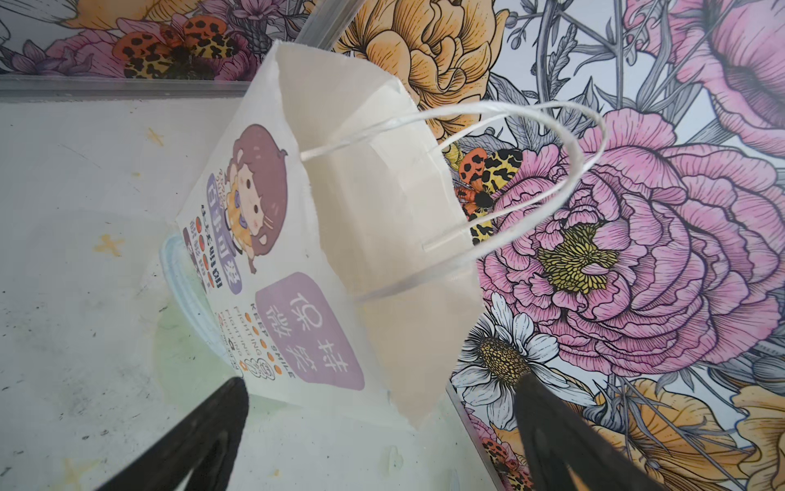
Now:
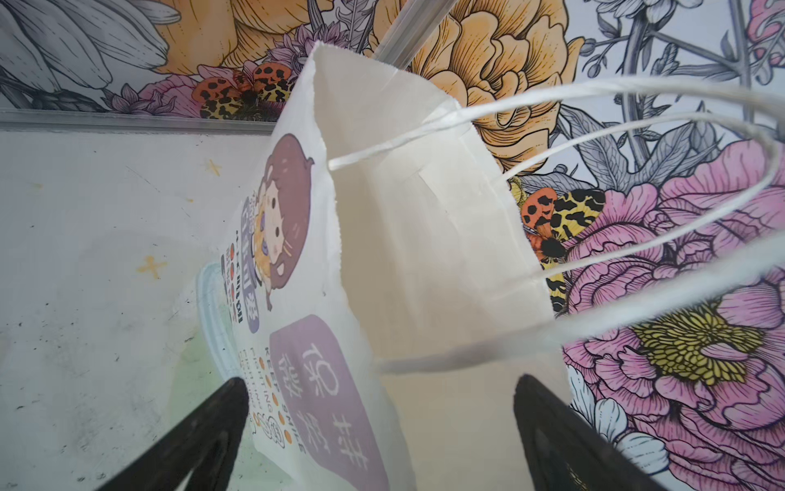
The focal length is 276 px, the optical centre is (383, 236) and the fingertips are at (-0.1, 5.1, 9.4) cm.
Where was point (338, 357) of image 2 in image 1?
[321, 299]
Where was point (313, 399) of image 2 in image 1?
[301, 334]
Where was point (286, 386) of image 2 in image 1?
[275, 330]
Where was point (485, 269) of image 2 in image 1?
[427, 224]
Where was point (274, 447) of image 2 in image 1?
[264, 383]
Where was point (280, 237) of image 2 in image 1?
[260, 213]
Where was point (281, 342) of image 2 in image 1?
[268, 297]
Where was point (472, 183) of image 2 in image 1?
[415, 152]
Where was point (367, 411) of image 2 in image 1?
[345, 333]
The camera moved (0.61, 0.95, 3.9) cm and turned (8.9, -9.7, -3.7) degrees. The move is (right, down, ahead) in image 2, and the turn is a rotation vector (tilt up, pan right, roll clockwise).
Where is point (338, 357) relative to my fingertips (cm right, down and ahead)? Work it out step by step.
Same point in image 1: (321, 299)
Lens distortion: small
With the camera's turn undone = (321, 299) rotated by (-8.9, 9.7, 3.7) degrees = (362, 341)
Disparity in x = 362 - 338 = 24 px
Pixels from centre = 362 - 383 = -21 px
Depth = (focal length · move right - pixels from centre · move ahead) / disparity = (276 · 0.61 - (-21) · 3.9) / 24 = (168.36 - (-81.9)) / 24 = 250.26 / 24 = 10.4 cm
Right of the camera ≈ -1.7 cm
Down from the camera ≈ 4.3 cm
From the fingertips = (right, down, depth) - fingertips = (-1.7, 4.3, 10.4) - (-0.1, 5.1, 9.4) = (-1.6, -0.8, 1.0) cm
Between the fingers? maybe
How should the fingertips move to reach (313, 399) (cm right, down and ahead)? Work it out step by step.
Same point in image 1: (301, 334)
Lens distortion: small
With the camera's turn undone = (301, 334) rotated by (-8.9, 9.7, 3.7) degrees = (338, 376)
Disparity in x = 338 - 313 = 25 px
Pixels from centre = 338 - 383 = -45 px
Depth = (focal length · move right - pixels from centre · move ahead) / disparity = (276 · 0.61 - (-45) · 3.9) / 25 = (168.36 - (-175.5)) / 25 = 343.86 / 25 = 13.8 cm
Right of the camera ≈ -3.5 cm
Down from the camera ≈ 7.6 cm
From the fingertips = (right, down, depth) - fingertips = (-3.5, 7.6, 13.8) - (-0.1, 5.1, 9.4) = (-3.4, 2.5, 4.4) cm
Between the fingers? no
